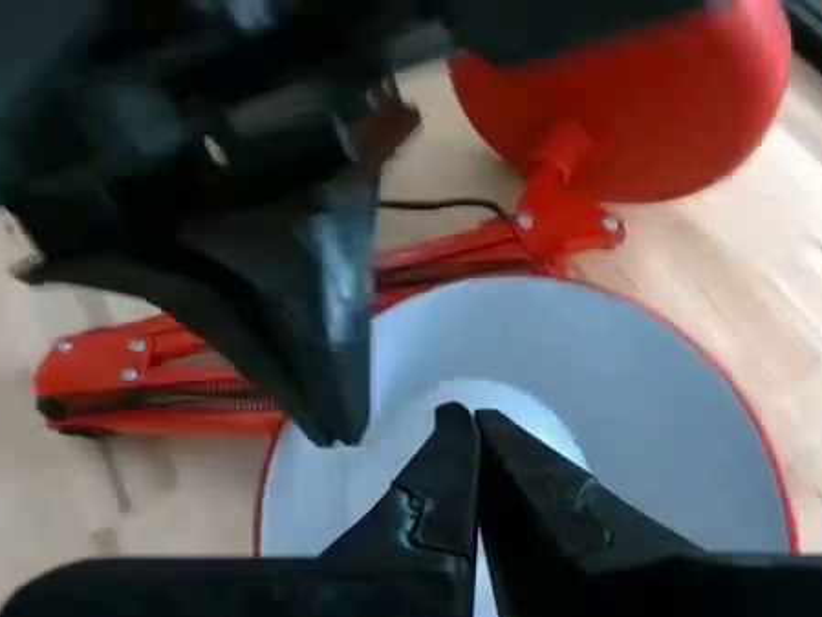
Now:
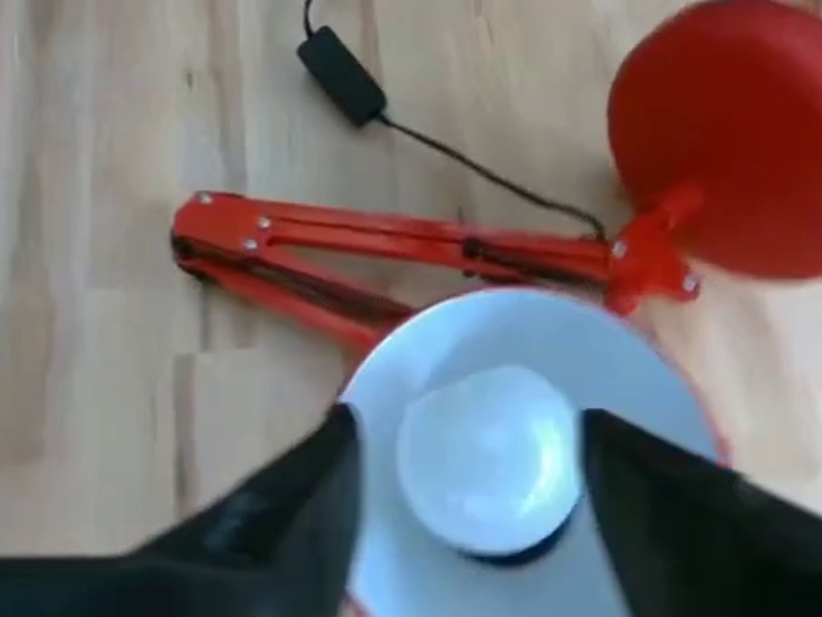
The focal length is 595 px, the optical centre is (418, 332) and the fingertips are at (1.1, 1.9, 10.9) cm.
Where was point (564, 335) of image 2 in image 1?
[507, 317]
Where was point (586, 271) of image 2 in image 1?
[502, 256]
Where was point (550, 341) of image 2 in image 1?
[493, 329]
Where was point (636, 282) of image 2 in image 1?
[556, 246]
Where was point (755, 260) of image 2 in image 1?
[663, 180]
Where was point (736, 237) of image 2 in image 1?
[635, 163]
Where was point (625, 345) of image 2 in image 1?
[580, 302]
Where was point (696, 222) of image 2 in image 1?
[589, 164]
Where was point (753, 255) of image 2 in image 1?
[659, 175]
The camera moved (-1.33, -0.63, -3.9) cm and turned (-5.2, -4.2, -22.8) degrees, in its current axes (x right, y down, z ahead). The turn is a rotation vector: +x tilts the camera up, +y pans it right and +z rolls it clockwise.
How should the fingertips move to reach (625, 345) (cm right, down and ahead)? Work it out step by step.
In image 1: (580, 302)
Lens distortion: small
With the camera's turn undone = (580, 302) rotated by (5.2, 4.2, 22.8) degrees = (637, 323)
Parallax in y = 323 - 345 = -22 px
Pixels from centre = 323 - 332 = -9 px
Depth = (focal length * move down - pixels from centre * move ahead) / parallax = (595 * (-0.63) - (-9) * (-3.9)) / (-22) = (-374.85 - 35.1) / (-22) = -409.95 / (-22) = 18.6 cm
Right of the camera = (x - centre x) * depth / focal length = (625 - 418) * 18.6 / 595 = 6.5 cm
Down from the camera = (y - centre y) * depth / focal length = (345 - 332) * 18.6 / 595 = 0.4 cm
Offset = (right, down, depth) - fingertips = (6.5, 0.4, 18.6) - (1.1, 1.9, 10.9) = (5.4, -1.5, 7.7) cm
Would the fingertips close on that exact spot? no
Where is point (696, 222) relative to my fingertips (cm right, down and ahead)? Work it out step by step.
In image 1: (589, 164)
Lens distortion: small
With the camera's turn undone = (589, 164) rotated by (5.2, 4.2, 22.8) degrees = (707, 193)
Parallax in y = 193 - 222 = -29 px
Pixels from centre = 193 - 332 = -139 px
Depth = (focal length * move down - pixels from centre * move ahead) / parallax = (595 * (-0.63) - (-139) * (-3.9)) / (-29) = (-374.85 - 542.1) / (-29) = -916.95 / (-29) = 31.6 cm
Right of the camera = (x - centre x) * depth / focal length = (696 - 418) * 31.6 / 595 = 14.8 cm
Down from the camera = (y - centre y) * depth / focal length = (222 - 332) * 31.6 / 595 = -5.8 cm
Offset = (right, down, depth) - fingertips = (14.8, -5.8, 31.6) - (1.1, 1.9, 10.9) = (13.7, -7.7, 20.7) cm
Would the fingertips close on that exact spot? no
